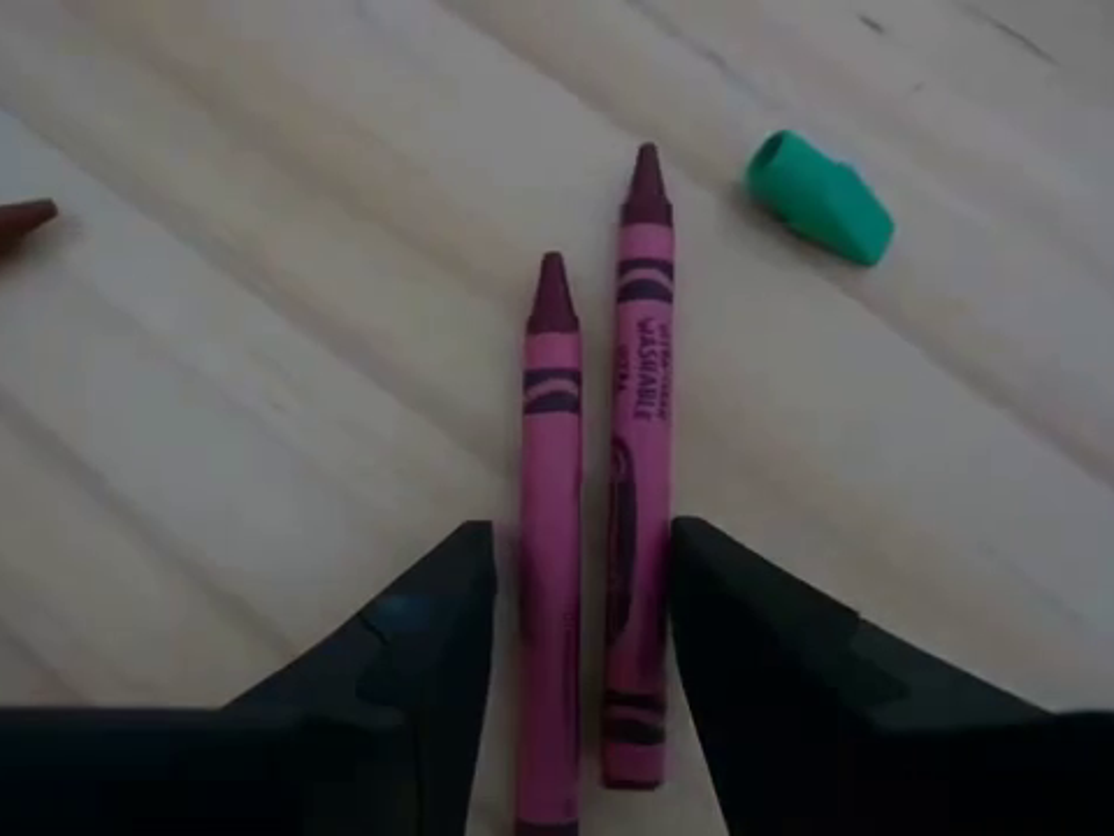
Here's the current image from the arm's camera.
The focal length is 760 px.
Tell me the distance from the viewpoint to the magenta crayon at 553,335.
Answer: approximately 10.0 centimeters
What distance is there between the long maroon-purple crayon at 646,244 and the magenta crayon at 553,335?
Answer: approximately 1.8 centimeters
